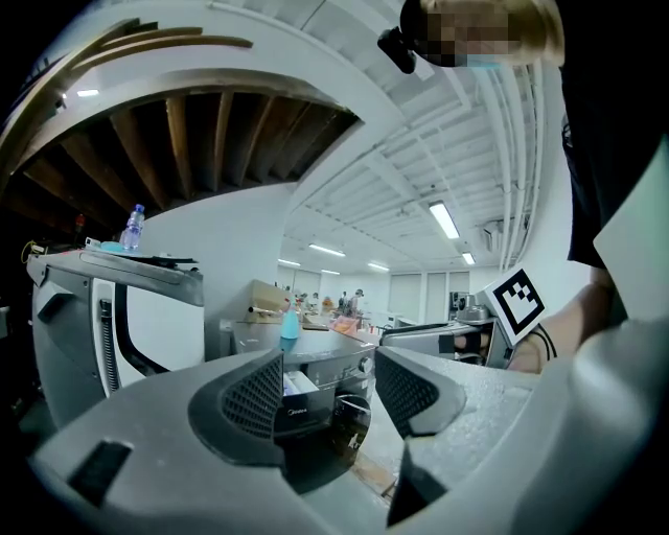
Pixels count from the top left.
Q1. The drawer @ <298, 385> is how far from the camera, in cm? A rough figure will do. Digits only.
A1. 43

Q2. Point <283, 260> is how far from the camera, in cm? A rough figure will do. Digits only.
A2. 484

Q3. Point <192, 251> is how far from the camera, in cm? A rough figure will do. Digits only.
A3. 128

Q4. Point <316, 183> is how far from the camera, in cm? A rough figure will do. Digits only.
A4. 183

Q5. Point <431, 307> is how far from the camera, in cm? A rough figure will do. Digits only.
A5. 462

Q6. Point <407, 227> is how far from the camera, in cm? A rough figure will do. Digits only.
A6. 303

